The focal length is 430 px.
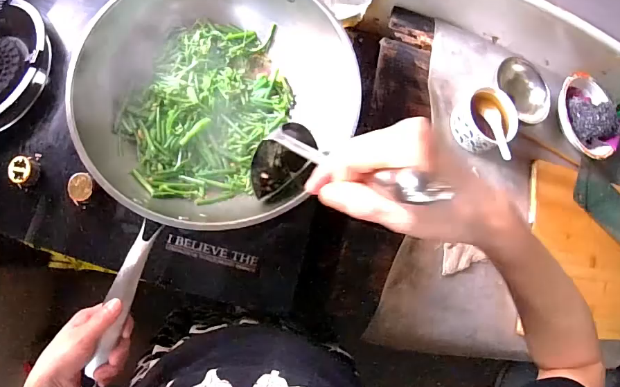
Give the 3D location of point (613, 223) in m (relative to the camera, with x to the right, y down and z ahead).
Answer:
(0.573, 0.050, 0.646)

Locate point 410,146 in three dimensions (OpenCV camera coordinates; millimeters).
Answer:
(61, -28, 252)

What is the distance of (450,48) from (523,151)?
8.33 inches

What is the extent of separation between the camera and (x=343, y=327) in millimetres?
590

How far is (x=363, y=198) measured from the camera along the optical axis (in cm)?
26.7

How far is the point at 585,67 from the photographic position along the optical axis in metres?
0.664

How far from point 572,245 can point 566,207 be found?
0.065 metres

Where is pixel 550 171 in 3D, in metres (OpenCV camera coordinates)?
(0.412, -0.039, 0.639)

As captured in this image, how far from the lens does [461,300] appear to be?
595mm

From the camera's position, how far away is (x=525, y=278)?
0.920 ft

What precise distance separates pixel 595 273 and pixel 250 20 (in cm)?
71.2

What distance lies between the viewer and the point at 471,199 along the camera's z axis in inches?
10.18

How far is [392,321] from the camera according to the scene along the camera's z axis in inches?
22.74

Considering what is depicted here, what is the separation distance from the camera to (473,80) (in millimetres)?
654

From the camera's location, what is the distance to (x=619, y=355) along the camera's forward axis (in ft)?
2.185
